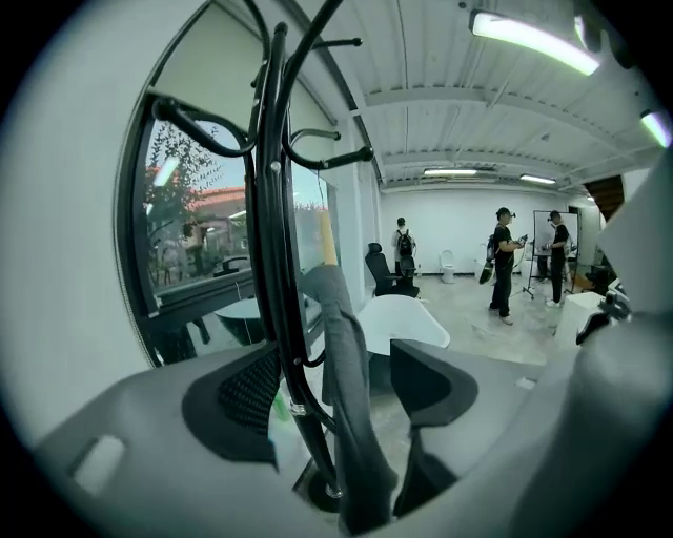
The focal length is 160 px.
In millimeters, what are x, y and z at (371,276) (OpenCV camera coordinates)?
(562, 166, 2472)

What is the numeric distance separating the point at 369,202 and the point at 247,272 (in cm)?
217.9

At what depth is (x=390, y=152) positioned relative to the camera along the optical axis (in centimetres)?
253.1

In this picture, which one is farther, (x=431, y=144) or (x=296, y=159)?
(x=431, y=144)

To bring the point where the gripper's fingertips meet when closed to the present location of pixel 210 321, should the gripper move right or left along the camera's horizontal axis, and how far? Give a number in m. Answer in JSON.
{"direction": "left", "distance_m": 0.481}

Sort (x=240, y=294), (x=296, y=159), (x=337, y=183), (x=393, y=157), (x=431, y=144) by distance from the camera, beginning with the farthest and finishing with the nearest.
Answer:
(x=393, y=157) → (x=431, y=144) → (x=337, y=183) → (x=240, y=294) → (x=296, y=159)

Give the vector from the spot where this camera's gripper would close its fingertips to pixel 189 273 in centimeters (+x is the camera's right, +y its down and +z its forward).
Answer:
(-52.2, -2.8, 33.0)

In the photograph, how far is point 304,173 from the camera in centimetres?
110.8

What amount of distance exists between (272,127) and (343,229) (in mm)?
1422

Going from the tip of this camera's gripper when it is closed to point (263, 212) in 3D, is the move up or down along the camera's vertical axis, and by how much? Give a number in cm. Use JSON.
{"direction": "up", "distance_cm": 11.5}

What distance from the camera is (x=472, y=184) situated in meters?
2.858

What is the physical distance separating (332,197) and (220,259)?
1.224 metres

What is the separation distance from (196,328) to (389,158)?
355.7cm

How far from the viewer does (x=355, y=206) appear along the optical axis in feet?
4.784

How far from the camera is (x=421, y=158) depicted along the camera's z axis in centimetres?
243.2

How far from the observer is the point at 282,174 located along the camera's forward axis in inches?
6.57

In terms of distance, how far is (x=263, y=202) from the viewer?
165mm

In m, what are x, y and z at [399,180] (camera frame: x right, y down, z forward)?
(1.639, -2.257, 3.686)

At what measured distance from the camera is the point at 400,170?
3.223m

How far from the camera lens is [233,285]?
588 mm

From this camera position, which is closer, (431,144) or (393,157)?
(431,144)

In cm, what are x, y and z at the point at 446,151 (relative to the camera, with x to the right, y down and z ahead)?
(205.5, -214.5, 222.0)

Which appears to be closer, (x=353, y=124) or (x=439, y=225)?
(x=353, y=124)

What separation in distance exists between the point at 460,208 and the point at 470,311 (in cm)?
267.0

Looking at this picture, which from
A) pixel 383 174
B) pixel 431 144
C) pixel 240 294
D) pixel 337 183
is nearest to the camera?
pixel 240 294

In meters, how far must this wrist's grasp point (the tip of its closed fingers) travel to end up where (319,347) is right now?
1.179

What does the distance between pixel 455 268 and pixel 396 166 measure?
9.570ft
